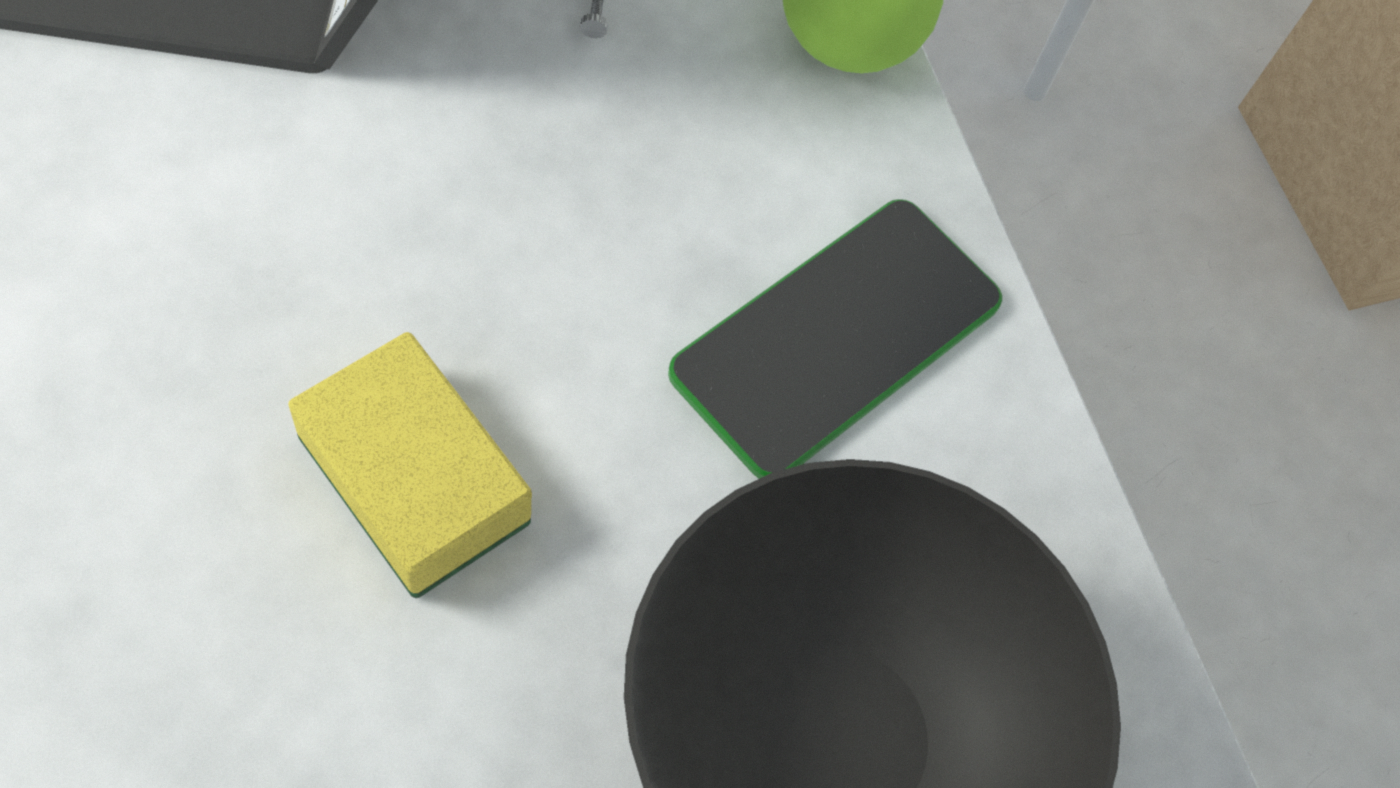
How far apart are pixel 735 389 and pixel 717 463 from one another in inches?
1.39

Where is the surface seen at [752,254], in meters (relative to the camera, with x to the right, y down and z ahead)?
(0.025, -0.068, 0.738)

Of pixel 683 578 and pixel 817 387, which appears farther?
pixel 817 387

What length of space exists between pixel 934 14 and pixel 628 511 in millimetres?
293

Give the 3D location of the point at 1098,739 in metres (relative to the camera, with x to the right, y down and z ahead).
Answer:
(0.152, 0.132, 0.583)

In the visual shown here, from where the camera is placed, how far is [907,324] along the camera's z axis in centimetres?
72.0

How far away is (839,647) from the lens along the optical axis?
65.1 centimetres

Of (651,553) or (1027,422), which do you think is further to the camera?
(1027,422)

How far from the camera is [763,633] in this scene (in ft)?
2.120

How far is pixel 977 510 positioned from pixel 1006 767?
106mm

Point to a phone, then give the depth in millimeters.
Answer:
[834, 338], 713 millimeters

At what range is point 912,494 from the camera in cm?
62.3

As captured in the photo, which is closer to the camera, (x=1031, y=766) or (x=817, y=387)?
(x=1031, y=766)

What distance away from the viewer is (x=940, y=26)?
6.160 feet

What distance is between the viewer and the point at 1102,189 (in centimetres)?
179.6

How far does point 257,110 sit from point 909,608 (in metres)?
0.393

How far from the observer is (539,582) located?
2.144 feet

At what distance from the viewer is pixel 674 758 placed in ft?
1.969
